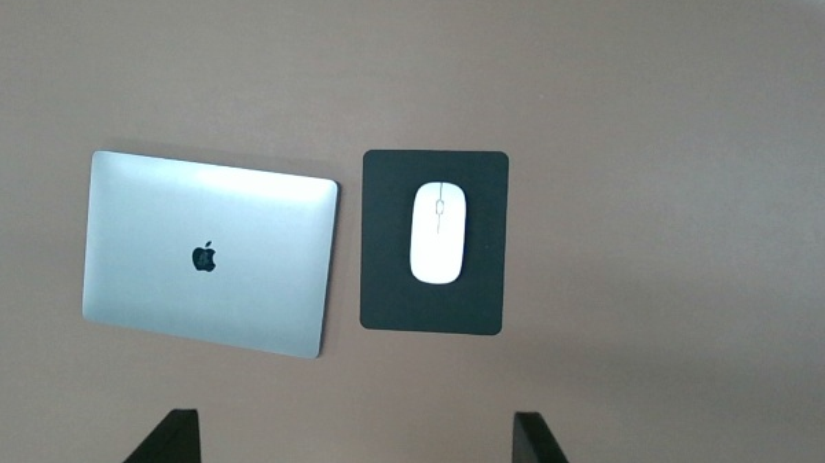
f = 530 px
Forward gap along the gripper's axis between gripper tips and the white mouse near (x=437, y=208)?
(A) 80.8 centimetres
(B) 149.4 centimetres
(C) 43.7 centimetres
(D) 276.0 centimetres
C
How far left or right of the fingertips is the white mouse near (x=437, y=208)?
(A) 6.4 centimetres left
(B) 6.4 centimetres right
B
Am I supposed to move up or down in my camera frame to point at the white mouse near (x=437, y=208)?
(A) up
(B) down
A
